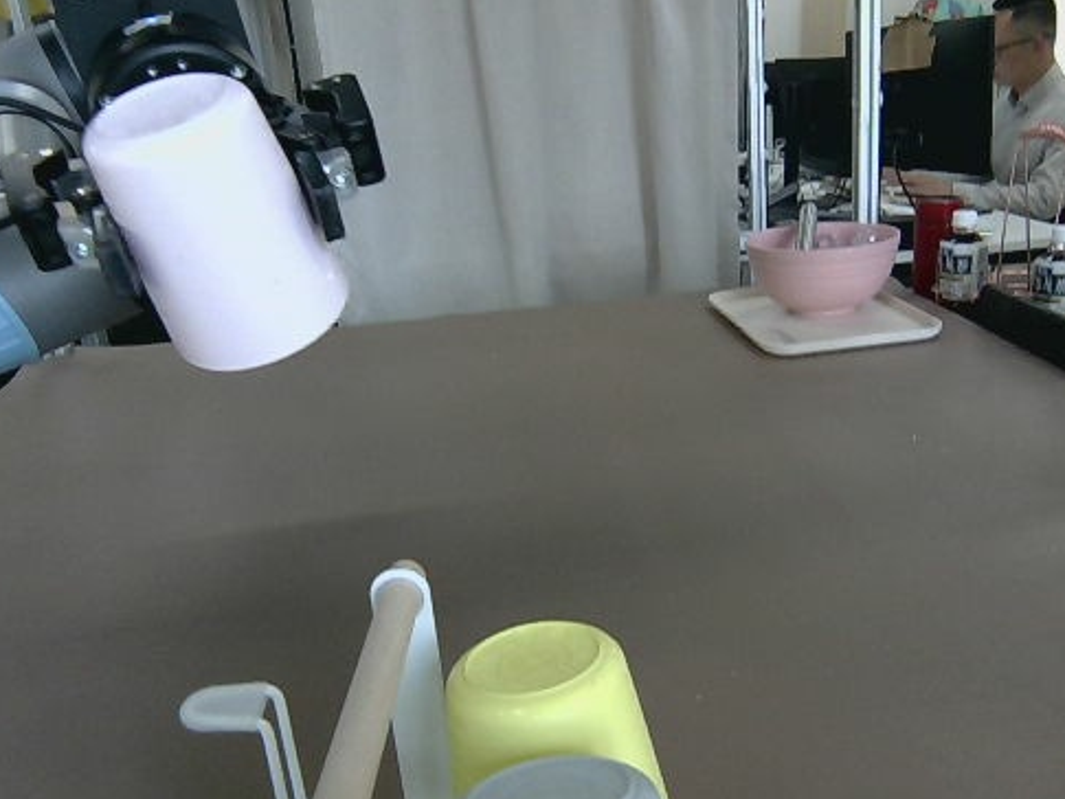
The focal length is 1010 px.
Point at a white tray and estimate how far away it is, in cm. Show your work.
Position in the image: (883, 319)
Opposite edges: (727, 320), (937, 327)
Size in the image = √((937 - 727)² + (327 - 320)²) = 210 px
Actual size ≈ 25.4 cm
Distance = focal length · actual size / size in the image = 1010 · 25.4 / 210 = 122.2 cm
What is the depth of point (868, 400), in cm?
99.9
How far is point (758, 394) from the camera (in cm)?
103.9
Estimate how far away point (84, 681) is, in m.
0.623
